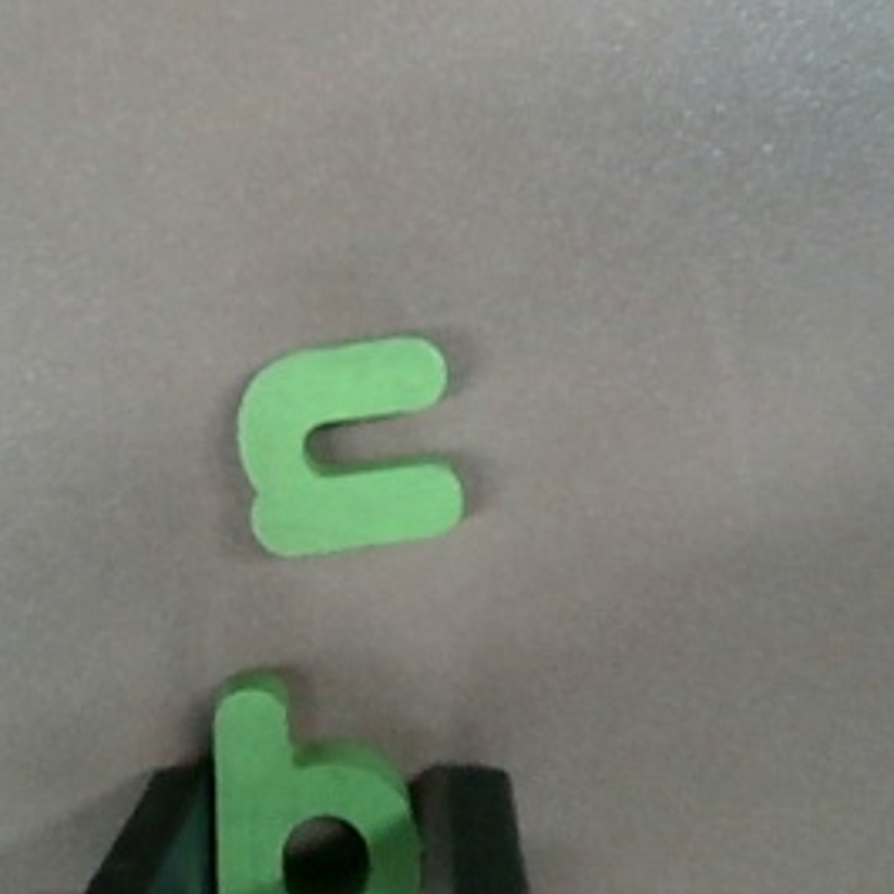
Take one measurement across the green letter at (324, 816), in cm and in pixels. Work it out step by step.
Real size: about 2.2 cm
Endpoints: (216, 816), (411, 816)
Size in pixels = 411 - 216 = 195 px
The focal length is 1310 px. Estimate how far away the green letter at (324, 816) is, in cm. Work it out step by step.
Distance from the camera = focal length * real size / size in pixels = 1310 * 2.2 / 195 = 14.8 cm
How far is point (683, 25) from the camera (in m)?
0.152
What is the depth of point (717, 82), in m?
0.153
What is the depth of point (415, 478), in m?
0.147
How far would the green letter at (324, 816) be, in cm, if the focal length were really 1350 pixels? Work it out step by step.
Distance from the camera = focal length * real size / size in pixels = 1350 * 2.2 / 195 = 15.2 cm
